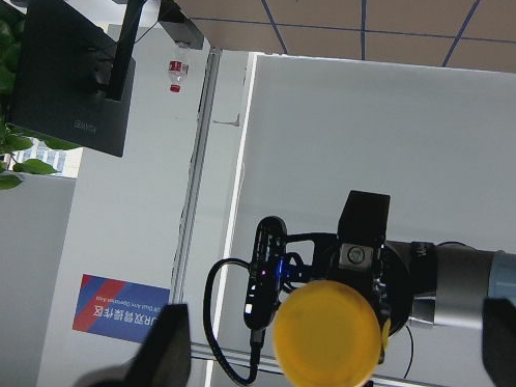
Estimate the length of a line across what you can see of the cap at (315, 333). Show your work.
Real size ≈ 6.3 cm
Edges: (273, 333), (381, 333)
Apparent size = 381 - 273 = 108 px
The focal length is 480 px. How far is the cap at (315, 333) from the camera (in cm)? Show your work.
Distance = focal length * real size / apparent size = 480 * 6.3 / 108 = 28.0 cm
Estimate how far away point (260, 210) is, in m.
2.611
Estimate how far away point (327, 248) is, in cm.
36.9
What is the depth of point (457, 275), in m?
0.457
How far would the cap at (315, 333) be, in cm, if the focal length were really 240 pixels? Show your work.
Distance = focal length * real size / apparent size = 240 * 6.3 / 108 = 14.0 cm
